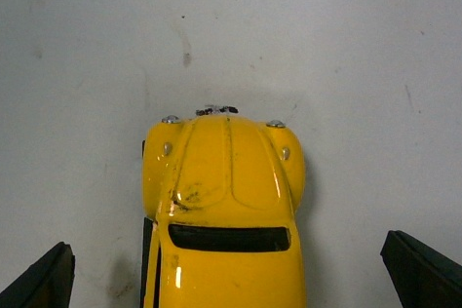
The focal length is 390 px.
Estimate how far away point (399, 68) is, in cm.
14.3
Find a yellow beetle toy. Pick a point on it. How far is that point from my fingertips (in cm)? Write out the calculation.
Where the fingertips would meet: pixel (210, 246), depth ≈ 10.0 cm
Yellow beetle toy: pixel (224, 213), depth ≈ 9.8 cm
Forward = object depth − fingertip depth = 9.8 − 10.0 = -0.2 cm
Right of the fingertips ≈ 0.3 cm
Down from the fingertips ≈ -0.9 cm
Distance = √(forward² + right² + down²) = √((-0.2)² + 0.3² + (-0.9)²) = 1.0 cm
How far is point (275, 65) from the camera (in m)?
0.141
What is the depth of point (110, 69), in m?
0.137
